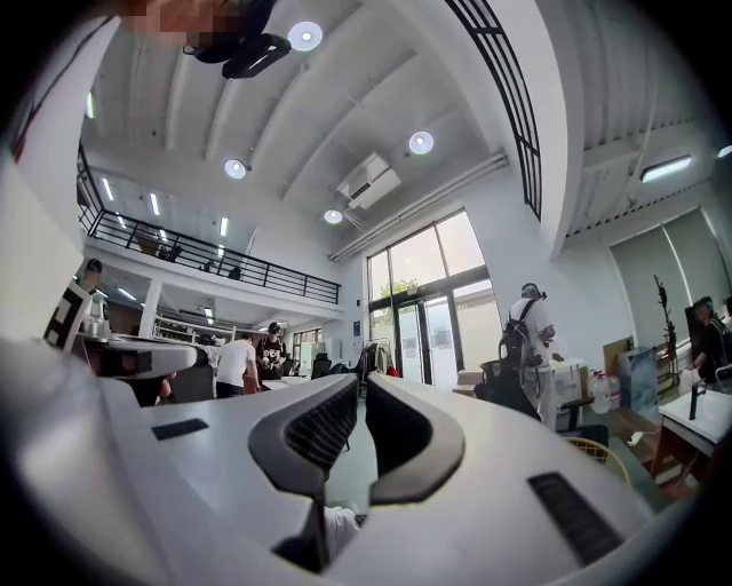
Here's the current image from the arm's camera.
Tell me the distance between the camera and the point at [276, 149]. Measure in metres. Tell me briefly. Estimated at 3.87 meters.
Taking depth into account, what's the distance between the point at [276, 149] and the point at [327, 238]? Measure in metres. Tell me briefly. Close to 3.76 meters.
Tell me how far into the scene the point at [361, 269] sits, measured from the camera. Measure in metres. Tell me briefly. Depth: 6.07 meters.
